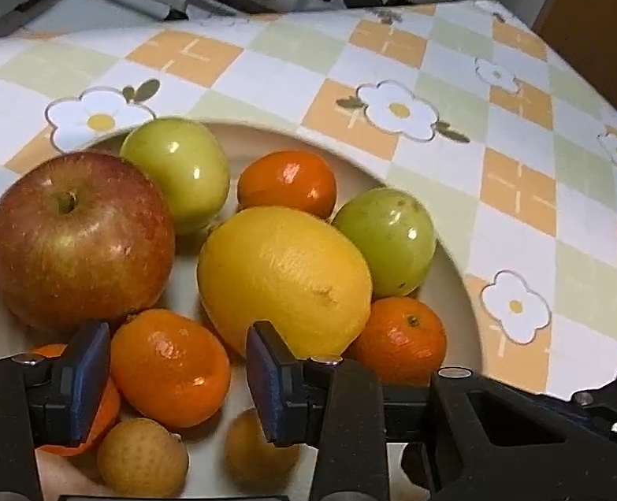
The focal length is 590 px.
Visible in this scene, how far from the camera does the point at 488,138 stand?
372mm

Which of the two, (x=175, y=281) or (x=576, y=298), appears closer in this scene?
(x=175, y=281)

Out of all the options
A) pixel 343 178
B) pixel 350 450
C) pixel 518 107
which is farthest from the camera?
pixel 518 107

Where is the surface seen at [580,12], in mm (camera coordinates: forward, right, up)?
(717, 398, 312)

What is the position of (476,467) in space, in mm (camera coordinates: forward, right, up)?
(72, 23, -28)

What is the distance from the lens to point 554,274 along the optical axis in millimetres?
311

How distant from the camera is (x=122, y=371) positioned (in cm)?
17.6

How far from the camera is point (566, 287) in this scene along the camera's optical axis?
0.309 meters

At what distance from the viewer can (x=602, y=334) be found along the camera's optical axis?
11.64 inches

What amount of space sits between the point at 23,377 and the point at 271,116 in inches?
9.77

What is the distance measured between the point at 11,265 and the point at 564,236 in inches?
11.79

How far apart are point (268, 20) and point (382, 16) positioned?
10.3cm

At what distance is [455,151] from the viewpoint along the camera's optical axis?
13.84 inches

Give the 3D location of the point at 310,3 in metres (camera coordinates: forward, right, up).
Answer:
(1.309, 0.021, 0.576)

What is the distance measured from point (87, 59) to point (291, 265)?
208mm

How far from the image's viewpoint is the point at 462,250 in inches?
11.79

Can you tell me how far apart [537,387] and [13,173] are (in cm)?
26.6

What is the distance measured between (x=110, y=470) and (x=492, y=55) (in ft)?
1.384

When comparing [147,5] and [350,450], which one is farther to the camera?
[147,5]

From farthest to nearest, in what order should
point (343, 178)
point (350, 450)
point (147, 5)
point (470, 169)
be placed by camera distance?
point (147, 5), point (470, 169), point (343, 178), point (350, 450)

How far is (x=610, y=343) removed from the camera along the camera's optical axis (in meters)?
0.294

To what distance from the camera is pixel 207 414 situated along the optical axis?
186 millimetres

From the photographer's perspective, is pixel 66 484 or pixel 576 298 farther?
pixel 576 298
